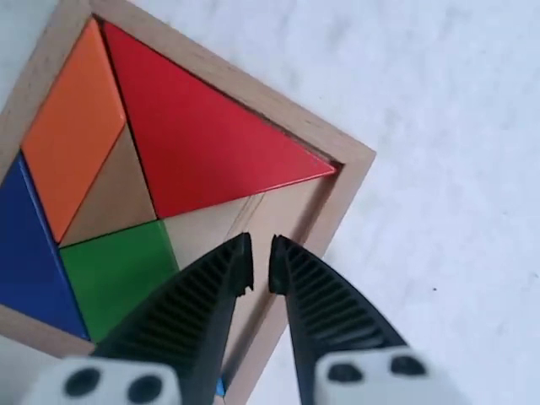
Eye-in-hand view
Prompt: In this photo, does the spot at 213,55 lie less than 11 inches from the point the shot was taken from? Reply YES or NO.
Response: YES

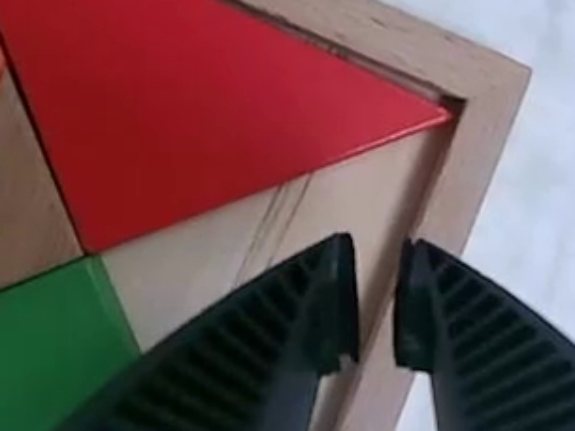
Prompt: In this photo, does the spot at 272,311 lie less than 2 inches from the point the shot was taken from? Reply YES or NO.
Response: NO

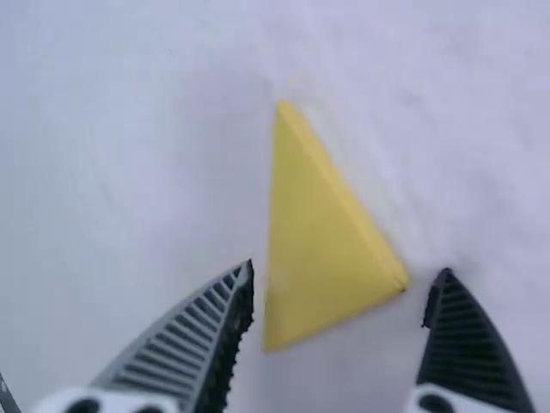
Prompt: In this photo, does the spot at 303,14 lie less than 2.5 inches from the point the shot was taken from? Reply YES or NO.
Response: NO

